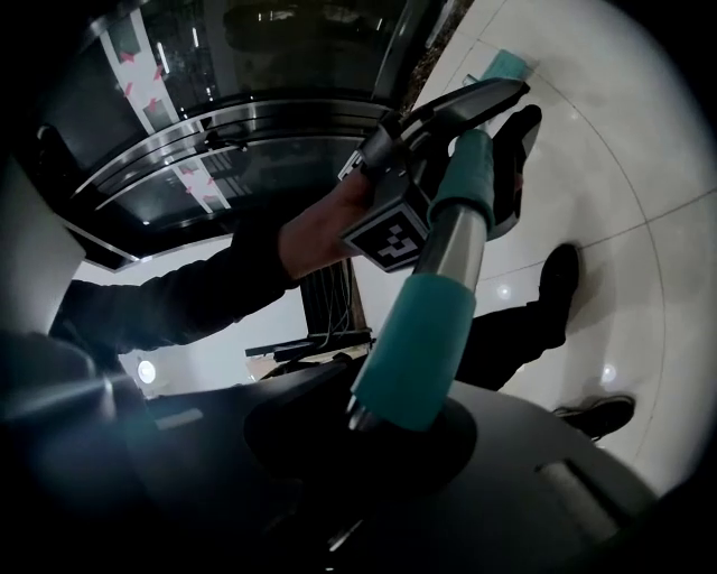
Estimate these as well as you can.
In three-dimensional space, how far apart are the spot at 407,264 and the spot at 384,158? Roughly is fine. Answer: Around 8 cm, point to point.
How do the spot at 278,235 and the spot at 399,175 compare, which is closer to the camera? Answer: It's the spot at 399,175.
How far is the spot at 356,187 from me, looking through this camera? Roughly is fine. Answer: The camera is 12 cm from the spot at 356,187.
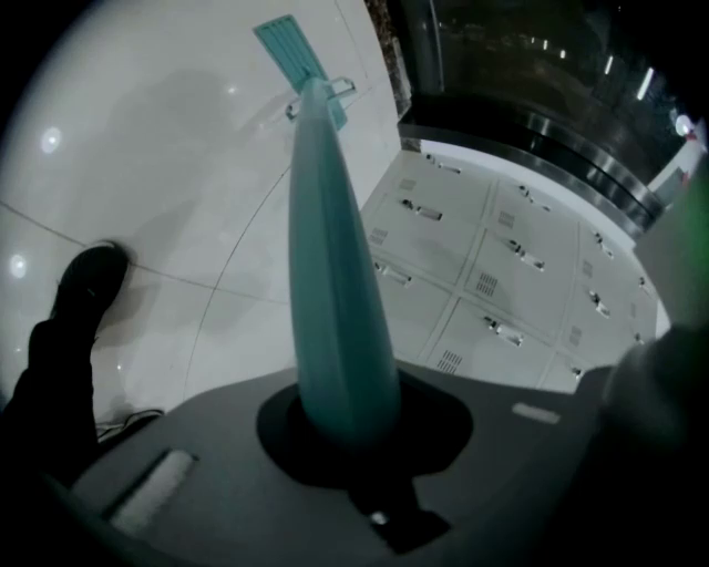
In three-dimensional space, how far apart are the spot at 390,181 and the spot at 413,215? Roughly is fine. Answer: Around 22 cm, point to point.
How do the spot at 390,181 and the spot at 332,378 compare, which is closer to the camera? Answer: It's the spot at 332,378.
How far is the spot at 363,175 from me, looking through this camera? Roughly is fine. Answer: The camera is 60 cm from the spot at 363,175.
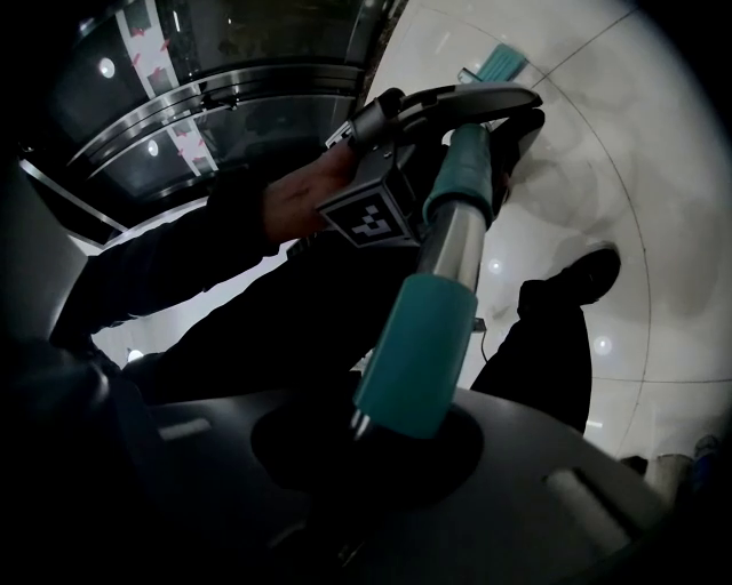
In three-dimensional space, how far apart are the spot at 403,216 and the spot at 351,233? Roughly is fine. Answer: Around 5 cm, point to point.
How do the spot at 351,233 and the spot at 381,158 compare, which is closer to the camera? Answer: It's the spot at 381,158.
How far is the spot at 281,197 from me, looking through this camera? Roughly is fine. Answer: The camera is 14 cm from the spot at 281,197.
